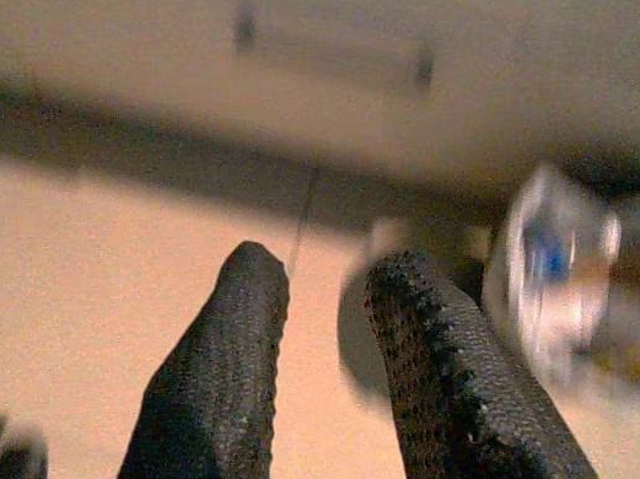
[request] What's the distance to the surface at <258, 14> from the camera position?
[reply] around 0.448 m
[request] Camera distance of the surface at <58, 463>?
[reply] around 0.611 m
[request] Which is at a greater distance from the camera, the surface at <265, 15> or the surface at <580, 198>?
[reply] the surface at <580, 198>
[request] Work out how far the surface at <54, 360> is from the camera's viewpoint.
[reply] around 0.654 m
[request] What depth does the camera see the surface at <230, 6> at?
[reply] around 0.448 m
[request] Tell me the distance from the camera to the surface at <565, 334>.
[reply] around 0.526 m
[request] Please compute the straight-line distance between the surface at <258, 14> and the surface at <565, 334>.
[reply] around 0.446 m
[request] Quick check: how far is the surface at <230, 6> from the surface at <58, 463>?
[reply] around 0.583 m
